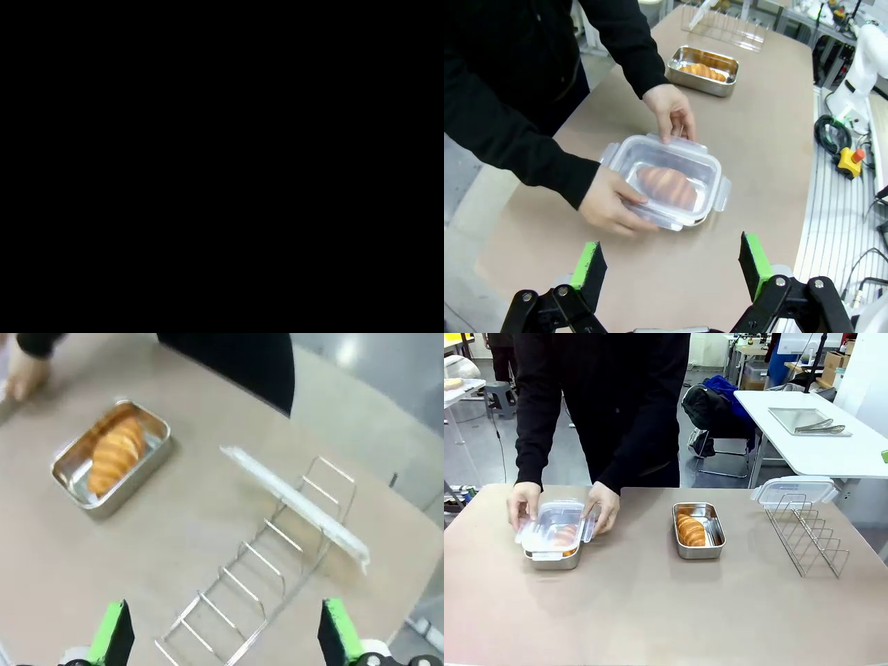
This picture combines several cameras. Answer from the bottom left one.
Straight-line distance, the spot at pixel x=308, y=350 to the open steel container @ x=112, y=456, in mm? Straight line: 1752 millimeters.
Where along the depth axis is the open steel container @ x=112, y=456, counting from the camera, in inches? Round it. I'd say 21 inches.
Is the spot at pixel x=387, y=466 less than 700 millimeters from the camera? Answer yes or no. no
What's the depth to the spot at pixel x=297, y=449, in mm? It's 561 millimeters away.
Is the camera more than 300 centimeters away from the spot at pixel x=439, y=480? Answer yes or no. no
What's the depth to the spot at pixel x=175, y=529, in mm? About 516 millimeters.
